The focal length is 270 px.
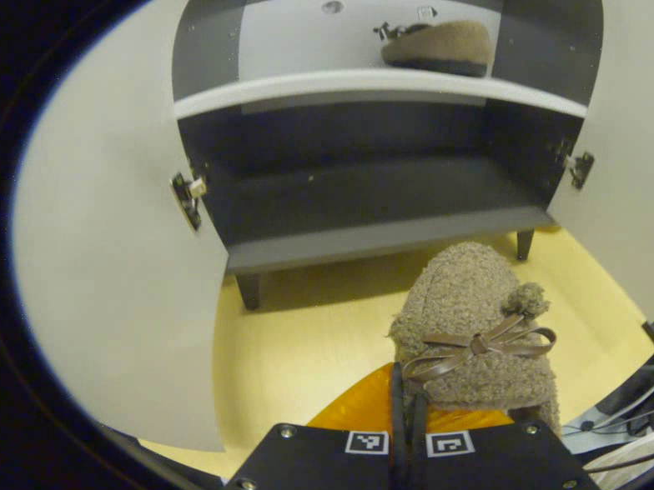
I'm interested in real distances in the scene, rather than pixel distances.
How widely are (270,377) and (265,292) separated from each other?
125 millimetres

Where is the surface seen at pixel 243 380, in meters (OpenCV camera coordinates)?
(-0.096, 0.154, 0.232)

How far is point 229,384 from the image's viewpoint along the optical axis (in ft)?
0.75

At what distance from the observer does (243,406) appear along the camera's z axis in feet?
0.68

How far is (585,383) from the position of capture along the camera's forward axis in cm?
13.4

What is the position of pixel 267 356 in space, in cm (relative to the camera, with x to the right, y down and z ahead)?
(-6.9, 12.9, 25.3)

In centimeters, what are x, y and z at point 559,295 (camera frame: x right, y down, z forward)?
(27.5, 7.6, 22.7)

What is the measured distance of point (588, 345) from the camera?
0.537 ft

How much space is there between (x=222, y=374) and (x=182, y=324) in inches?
5.61

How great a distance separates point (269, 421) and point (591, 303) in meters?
0.40

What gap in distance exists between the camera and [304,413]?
19.6 centimetres

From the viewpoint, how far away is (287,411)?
0.657ft

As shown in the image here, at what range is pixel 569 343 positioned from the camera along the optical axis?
6.95 inches

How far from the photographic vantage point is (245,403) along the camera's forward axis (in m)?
0.21

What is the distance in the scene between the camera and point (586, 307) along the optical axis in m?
0.20
